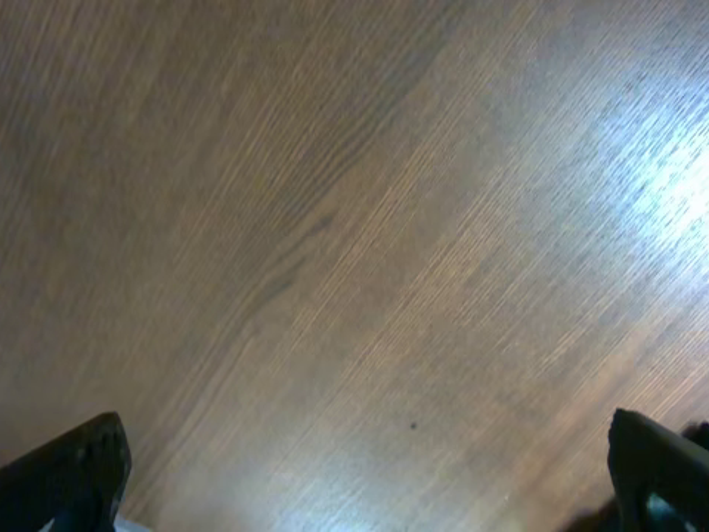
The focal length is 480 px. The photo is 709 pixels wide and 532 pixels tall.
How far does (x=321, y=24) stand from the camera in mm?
269

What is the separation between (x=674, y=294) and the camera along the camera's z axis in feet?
1.04

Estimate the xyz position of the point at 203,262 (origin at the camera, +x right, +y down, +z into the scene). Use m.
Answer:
(-0.101, -0.003, 0.320)

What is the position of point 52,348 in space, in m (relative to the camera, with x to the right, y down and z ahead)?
(-0.219, 0.059, 0.347)

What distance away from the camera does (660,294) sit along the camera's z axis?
317mm

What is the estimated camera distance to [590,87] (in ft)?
0.90

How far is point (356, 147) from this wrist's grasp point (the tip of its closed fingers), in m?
0.22

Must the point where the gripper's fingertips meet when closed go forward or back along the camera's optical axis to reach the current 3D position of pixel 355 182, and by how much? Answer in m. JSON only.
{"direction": "forward", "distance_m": 0.204}

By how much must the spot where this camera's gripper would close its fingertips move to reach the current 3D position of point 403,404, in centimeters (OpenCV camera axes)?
(3.6, 6.7, 25.8)

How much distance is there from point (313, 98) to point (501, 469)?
0.30m

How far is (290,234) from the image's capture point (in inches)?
12.26

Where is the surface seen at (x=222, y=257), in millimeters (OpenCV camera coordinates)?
(-88, -5, 319)

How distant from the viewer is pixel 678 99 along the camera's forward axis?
0.904 ft

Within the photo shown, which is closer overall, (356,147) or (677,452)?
(677,452)

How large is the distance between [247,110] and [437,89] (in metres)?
0.11

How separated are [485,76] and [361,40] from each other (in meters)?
0.07

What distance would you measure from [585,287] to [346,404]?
0.610 ft

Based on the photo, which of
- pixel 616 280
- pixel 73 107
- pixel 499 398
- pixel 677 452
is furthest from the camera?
pixel 499 398

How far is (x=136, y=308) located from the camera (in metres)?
0.33

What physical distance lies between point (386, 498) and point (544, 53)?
1.109 feet

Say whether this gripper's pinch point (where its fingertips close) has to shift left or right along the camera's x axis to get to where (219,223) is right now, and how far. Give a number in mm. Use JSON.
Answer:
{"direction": "left", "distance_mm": 88}

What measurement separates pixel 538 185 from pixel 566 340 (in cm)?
11.2

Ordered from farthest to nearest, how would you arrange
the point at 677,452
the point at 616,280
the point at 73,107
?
1. the point at 616,280
2. the point at 73,107
3. the point at 677,452

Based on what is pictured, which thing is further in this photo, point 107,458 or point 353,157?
point 353,157

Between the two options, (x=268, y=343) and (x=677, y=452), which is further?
(x=268, y=343)

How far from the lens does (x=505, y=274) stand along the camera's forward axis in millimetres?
316

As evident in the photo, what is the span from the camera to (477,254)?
1.023ft
